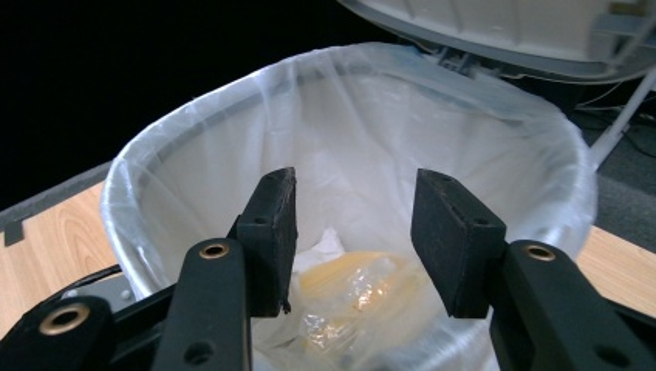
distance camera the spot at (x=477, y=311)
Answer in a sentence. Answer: In this image, the depth of the spot at (x=477, y=311) is roughly 80 mm.
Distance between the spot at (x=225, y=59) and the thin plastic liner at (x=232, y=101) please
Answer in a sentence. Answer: The distance of the spot at (x=225, y=59) from the thin plastic liner at (x=232, y=101) is about 925 mm.
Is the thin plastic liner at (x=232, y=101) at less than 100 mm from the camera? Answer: no
